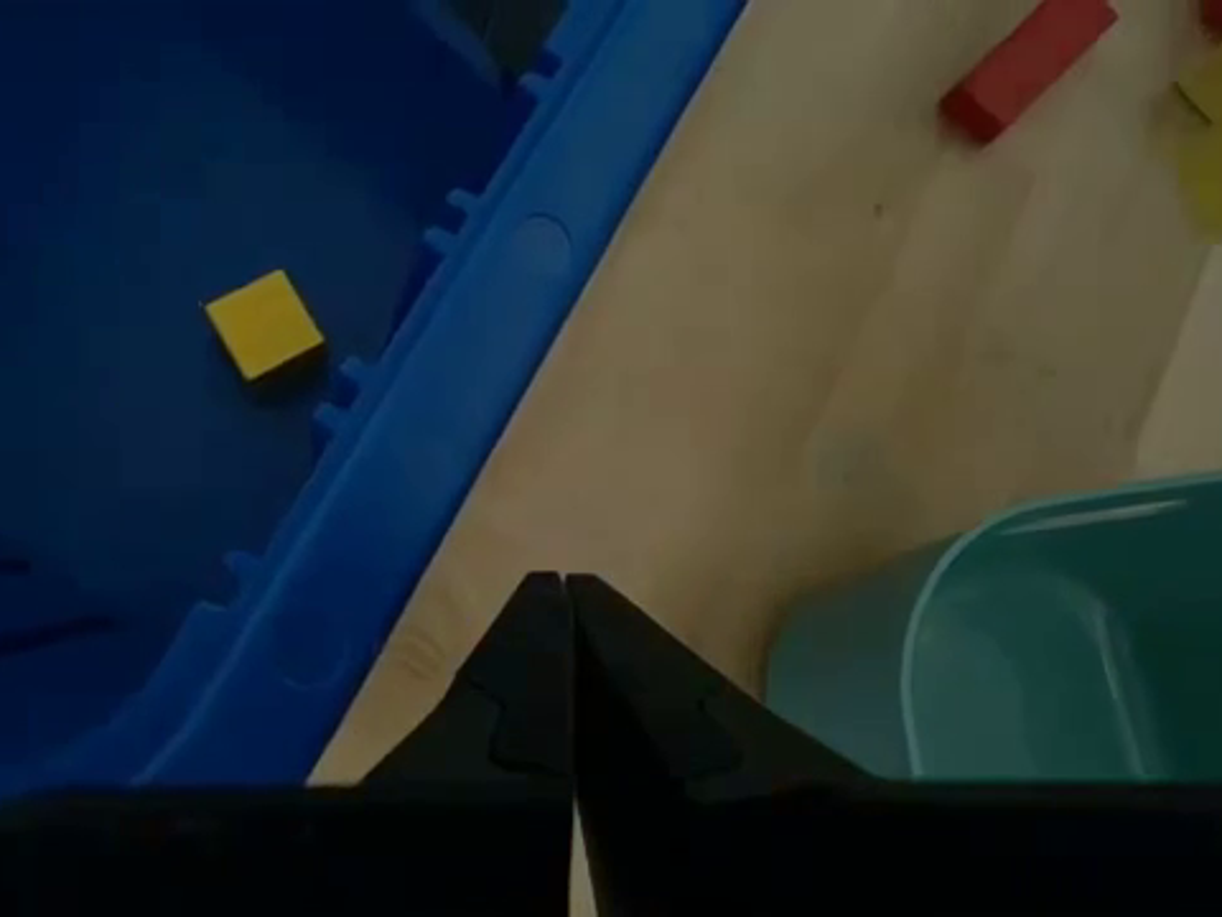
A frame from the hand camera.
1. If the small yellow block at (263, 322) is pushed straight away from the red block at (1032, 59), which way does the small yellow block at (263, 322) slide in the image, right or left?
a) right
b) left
b)
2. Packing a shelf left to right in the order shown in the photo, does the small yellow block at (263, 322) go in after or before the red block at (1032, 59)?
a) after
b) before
b)
